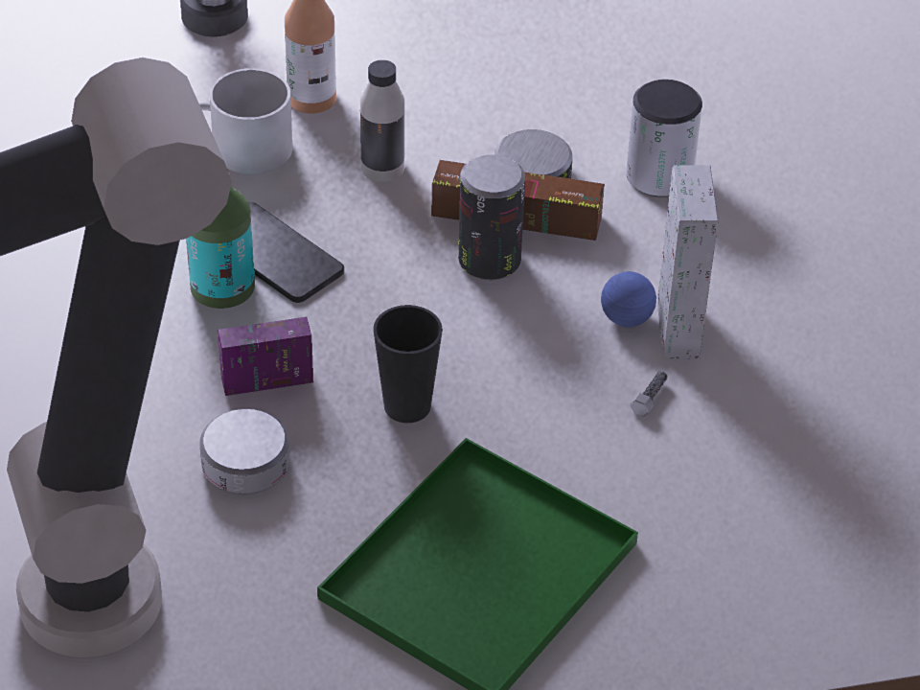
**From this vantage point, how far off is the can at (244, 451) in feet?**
7.1 feet

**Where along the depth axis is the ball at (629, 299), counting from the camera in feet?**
7.5 feet

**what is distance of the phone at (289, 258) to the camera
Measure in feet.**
7.8 feet

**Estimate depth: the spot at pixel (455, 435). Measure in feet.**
7.3 feet

